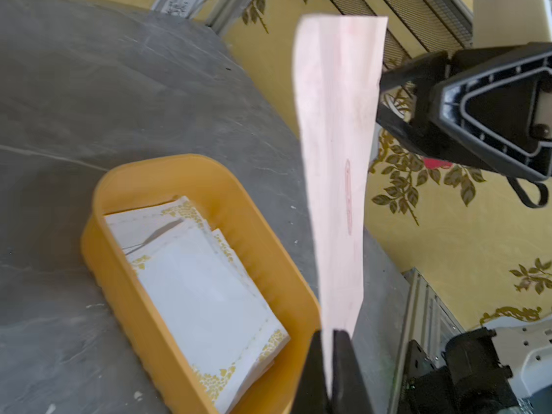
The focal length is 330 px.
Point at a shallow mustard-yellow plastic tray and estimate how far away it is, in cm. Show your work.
Position in the image: (146, 182)
Endpoints: (129, 339), (283, 248)
Apparent span = sqrt((283 - 129)^2 + (339 - 248)^2) = 179 px
True span: about 16.1 cm
Distance from the camera = focal length * true span / apparent span = 330 * 16.1 / 179 = 29.7 cm
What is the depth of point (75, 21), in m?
0.451
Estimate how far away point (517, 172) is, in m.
0.176
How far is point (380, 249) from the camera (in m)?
0.698
